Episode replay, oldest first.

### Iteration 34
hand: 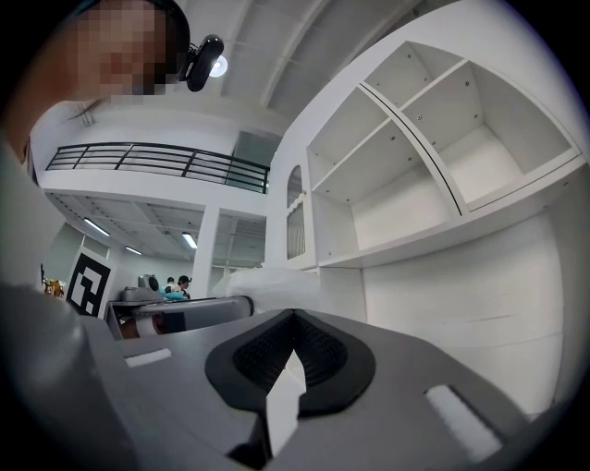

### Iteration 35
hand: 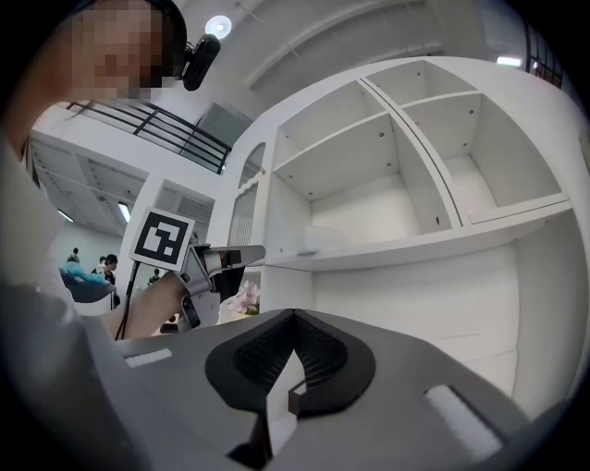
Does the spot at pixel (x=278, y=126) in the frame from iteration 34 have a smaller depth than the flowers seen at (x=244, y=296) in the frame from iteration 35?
no
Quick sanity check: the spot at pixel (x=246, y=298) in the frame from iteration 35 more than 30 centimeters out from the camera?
yes
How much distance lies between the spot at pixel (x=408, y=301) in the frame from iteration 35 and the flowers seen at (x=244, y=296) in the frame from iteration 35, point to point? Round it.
50 centimeters
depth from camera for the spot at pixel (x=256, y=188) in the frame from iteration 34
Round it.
258 centimeters
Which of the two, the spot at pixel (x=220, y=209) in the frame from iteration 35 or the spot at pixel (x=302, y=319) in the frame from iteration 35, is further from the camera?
the spot at pixel (x=220, y=209) in the frame from iteration 35
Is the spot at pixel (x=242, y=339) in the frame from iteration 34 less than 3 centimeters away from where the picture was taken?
no
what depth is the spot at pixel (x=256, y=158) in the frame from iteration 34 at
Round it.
320 centimeters
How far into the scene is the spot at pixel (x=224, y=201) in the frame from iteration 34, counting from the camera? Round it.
202 centimeters
